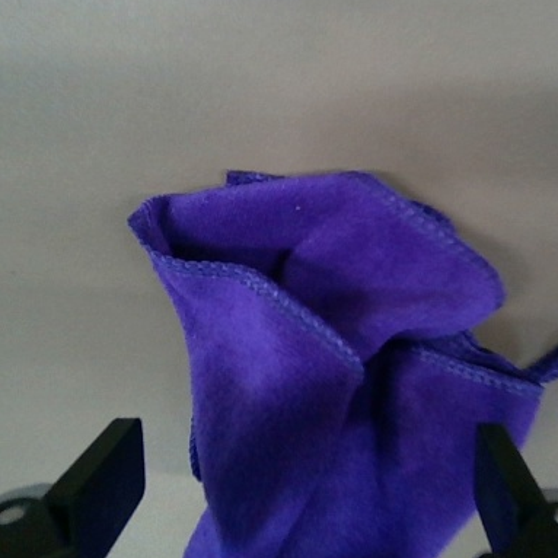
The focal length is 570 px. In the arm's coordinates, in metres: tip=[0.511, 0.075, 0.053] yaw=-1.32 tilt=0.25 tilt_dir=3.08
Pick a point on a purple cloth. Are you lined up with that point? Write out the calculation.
Purple cloth: pixel (327, 295)
Going straight down, the gripper lands at: (314, 433)
Gap right in the picture ≈ 0.000 m
Gap up in the picture ≈ 0.027 m
Picture right, in the arm's axes = (cos(yaw), sin(yaw)) = (cos(-1.32), sin(-1.32)) = (0.248, -0.969)
Picture up, in the arm's axes = (-sin(yaw), cos(yaw)) = (0.969, 0.248)
Move = gap right × picture right + gap up × picture up = 0.000 × (0.248, -0.969) + 0.027 × (0.969, 0.248) = (0.026, 0.007) m
New position = tip + move = (0.511, 0.075) + (0.026, 0.007) = (0.537, 0.082) m
Distance to move = √(0.026² + 0.007²) = 0.027 m
Lined up (within 0.02 m)? 0.027 ≥ 0.02, so no
